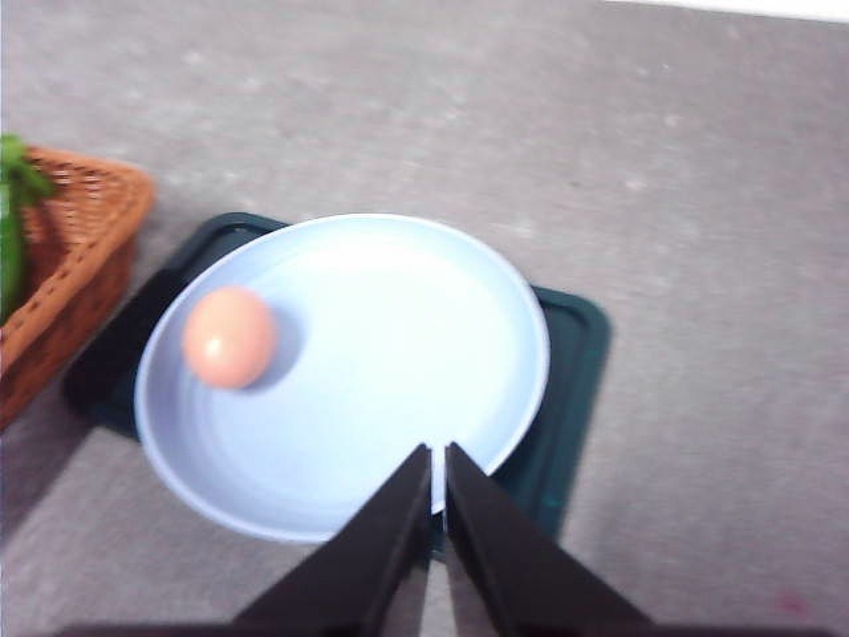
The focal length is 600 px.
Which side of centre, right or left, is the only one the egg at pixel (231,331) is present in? left
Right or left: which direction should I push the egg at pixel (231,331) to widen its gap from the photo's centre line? left
